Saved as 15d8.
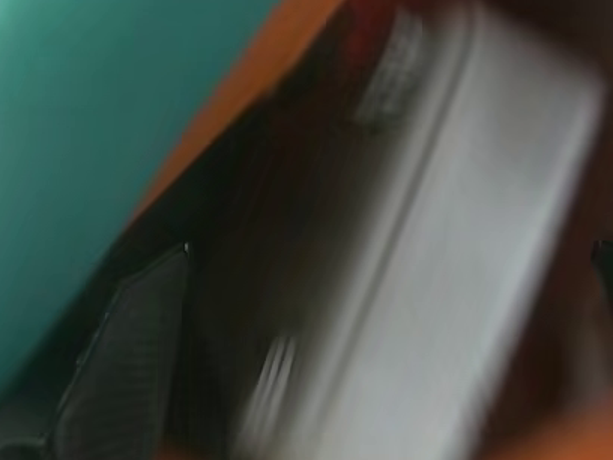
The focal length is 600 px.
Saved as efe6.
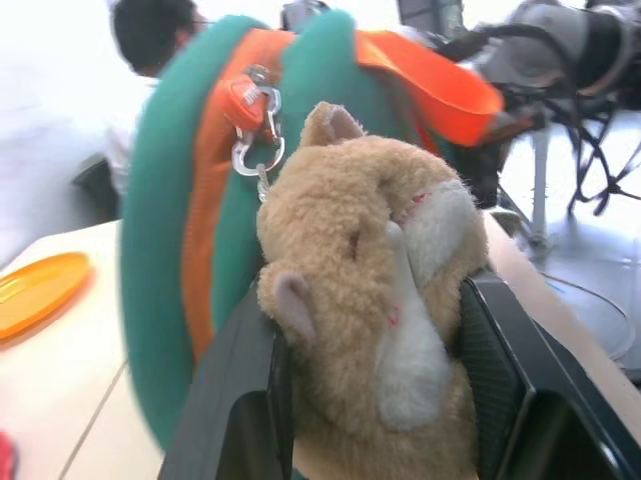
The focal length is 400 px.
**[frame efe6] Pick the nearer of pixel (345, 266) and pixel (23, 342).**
Pixel (345, 266) is closer to the camera.

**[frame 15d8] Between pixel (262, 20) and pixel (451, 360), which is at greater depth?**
Pixel (451, 360) lies farther out.

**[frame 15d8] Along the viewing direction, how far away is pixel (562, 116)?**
I'd say 9.4 centimeters.

